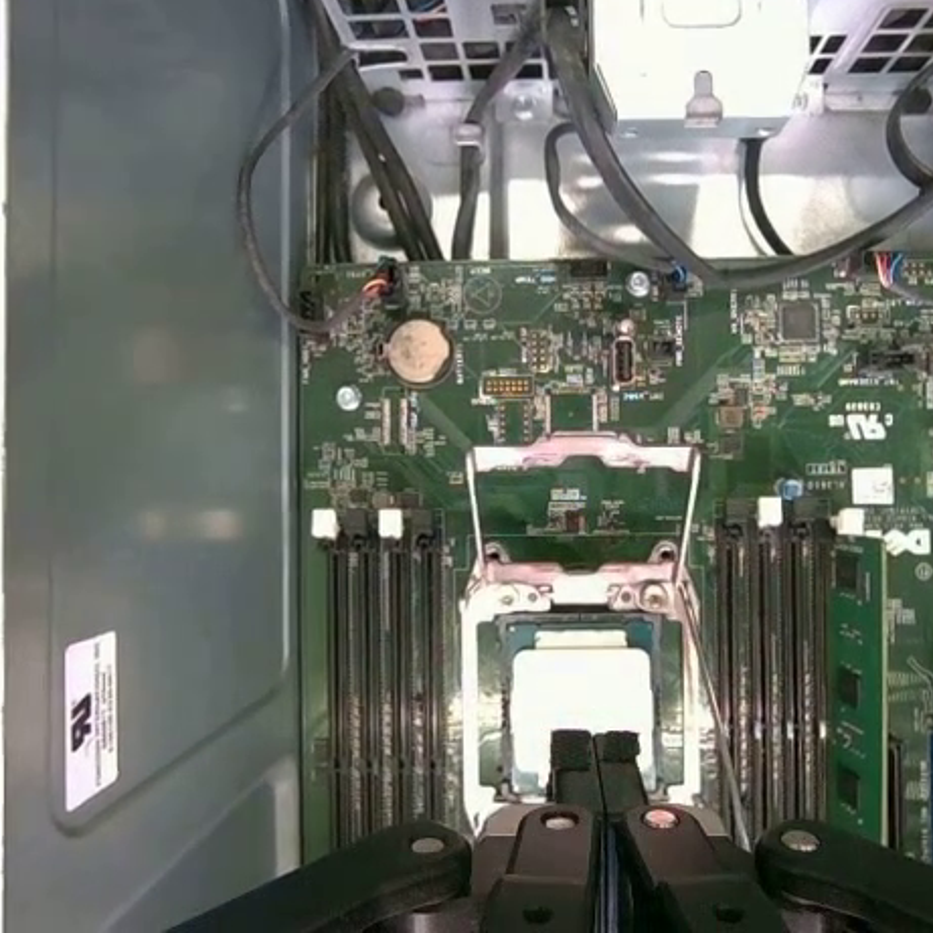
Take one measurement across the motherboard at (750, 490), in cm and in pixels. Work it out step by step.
Real size ≈ 17.1 cm
Opposite edges: (748, 829), (752, 293)
Size in pixels = sqrt((752 - 748)^2 + (829 - 293)^2) = 536 px
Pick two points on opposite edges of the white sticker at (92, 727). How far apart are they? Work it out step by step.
Real size ≈ 3.0 cm
Opposite edges: (92, 640), (92, 796)
Size in pixels = 796 - 640 = 156 px
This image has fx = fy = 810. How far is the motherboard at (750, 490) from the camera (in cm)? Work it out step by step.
Depth = focal length * real size / size in pixels = 810 * 17.1 / 536 = 25.8 cm
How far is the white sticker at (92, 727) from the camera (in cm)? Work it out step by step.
Depth = focal length * real size / size in pixels = 810 * 3.0 / 156 = 15.6 cm
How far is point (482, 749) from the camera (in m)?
0.255
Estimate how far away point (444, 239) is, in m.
0.278
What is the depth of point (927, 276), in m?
0.258
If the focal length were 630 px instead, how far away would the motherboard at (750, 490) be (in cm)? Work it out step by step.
Depth = focal length * real size / size in pixels = 630 * 17.1 / 536 = 20.1 cm
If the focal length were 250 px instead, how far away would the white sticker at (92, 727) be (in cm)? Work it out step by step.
Depth = focal length * real size / size in pixels = 250 * 3.0 / 156 = 4.8 cm
